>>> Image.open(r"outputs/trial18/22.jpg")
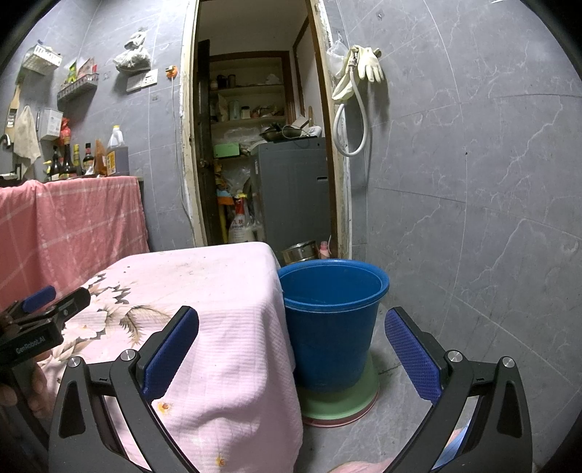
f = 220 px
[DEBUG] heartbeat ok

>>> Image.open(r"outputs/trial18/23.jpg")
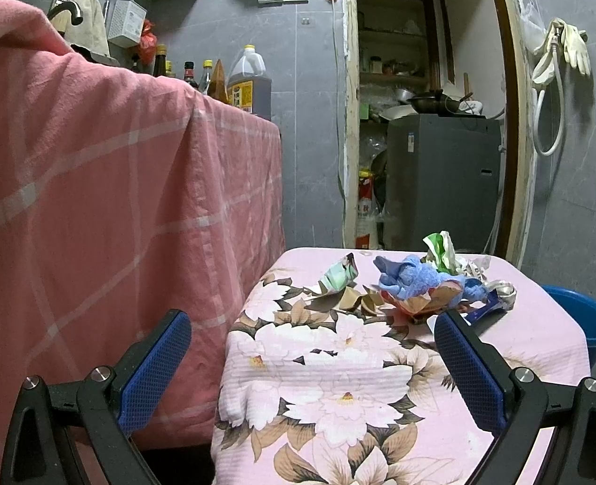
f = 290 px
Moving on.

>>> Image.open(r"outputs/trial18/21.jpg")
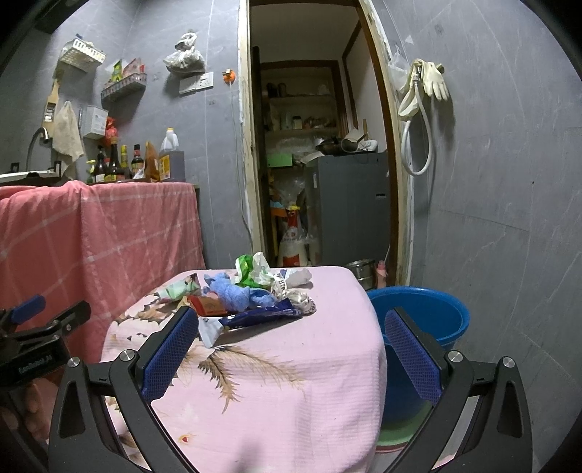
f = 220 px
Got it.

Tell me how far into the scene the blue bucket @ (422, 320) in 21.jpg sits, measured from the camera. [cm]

The estimated depth of the blue bucket @ (422, 320) in 21.jpg from the camera is 48.9 centimeters.

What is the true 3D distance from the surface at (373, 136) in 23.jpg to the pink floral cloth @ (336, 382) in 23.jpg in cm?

The estimated distance from the pink floral cloth @ (336, 382) in 23.jpg to the surface at (373, 136) in 23.jpg is 199.7 centimeters.

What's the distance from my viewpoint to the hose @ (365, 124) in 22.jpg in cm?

As far as I can tell, the hose @ (365, 124) in 22.jpg is 86.1 centimeters from the camera.

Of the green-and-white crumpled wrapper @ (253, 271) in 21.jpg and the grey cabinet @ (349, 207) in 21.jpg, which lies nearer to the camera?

For the green-and-white crumpled wrapper @ (253, 271) in 21.jpg versus the grey cabinet @ (349, 207) in 21.jpg, closer to the camera is the green-and-white crumpled wrapper.

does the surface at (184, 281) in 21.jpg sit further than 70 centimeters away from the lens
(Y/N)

N.

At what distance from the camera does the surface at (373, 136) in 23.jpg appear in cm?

Measured from the camera, the surface at (373, 136) in 23.jpg is 194.9 centimeters away.

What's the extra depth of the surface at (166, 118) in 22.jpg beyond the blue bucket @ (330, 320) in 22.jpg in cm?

The front-to-back separation from the blue bucket @ (330, 320) in 22.jpg back to the surface at (166, 118) in 22.jpg is 41.6 centimeters.

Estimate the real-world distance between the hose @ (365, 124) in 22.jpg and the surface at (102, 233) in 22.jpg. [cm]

The actual distance between the hose @ (365, 124) in 22.jpg and the surface at (102, 233) in 22.jpg is close to 109.2 centimeters.

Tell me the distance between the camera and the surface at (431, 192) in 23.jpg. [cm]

The surface at (431, 192) in 23.jpg appears at a camera distance of 124.6 centimeters.

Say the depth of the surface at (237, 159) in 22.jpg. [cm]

The surface at (237, 159) in 22.jpg appears at a camera distance of 201.0 centimeters.

